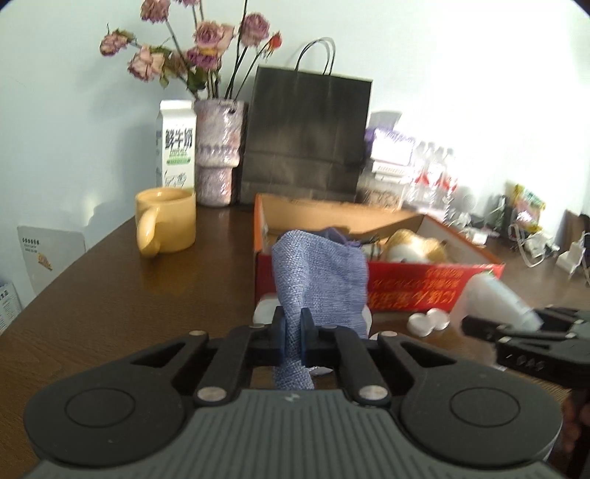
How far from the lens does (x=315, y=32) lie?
1.751 feet

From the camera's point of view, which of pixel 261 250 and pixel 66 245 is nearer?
pixel 261 250

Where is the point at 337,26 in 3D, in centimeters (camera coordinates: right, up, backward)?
(11.3, 55.6, -52.6)

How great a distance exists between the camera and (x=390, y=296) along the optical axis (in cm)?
28.0

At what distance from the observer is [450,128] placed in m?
0.64

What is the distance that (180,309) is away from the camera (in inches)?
10.45

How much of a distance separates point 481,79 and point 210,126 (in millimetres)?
790

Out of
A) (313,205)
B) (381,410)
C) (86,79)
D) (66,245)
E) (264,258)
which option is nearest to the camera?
(381,410)

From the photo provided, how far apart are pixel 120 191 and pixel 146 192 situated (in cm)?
40.5

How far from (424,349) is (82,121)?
0.93 meters

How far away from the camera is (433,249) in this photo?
376 mm

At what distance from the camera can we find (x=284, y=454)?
0.132 feet

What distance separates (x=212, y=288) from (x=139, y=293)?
88 mm

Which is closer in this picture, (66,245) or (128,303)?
(128,303)

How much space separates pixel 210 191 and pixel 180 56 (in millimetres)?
322

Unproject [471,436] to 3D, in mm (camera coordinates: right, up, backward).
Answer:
(37, -39, -37)

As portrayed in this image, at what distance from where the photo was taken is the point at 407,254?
13.81 inches

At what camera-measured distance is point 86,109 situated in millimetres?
565

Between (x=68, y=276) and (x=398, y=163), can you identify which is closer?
(x=68, y=276)

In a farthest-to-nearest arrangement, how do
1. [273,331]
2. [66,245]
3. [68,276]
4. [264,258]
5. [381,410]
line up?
1. [66,245]
2. [68,276]
3. [264,258]
4. [273,331]
5. [381,410]

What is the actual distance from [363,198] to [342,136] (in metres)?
0.15

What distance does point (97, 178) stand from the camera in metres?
0.65

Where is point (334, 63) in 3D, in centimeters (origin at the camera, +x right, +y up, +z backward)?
(10.3, 45.5, -57.2)
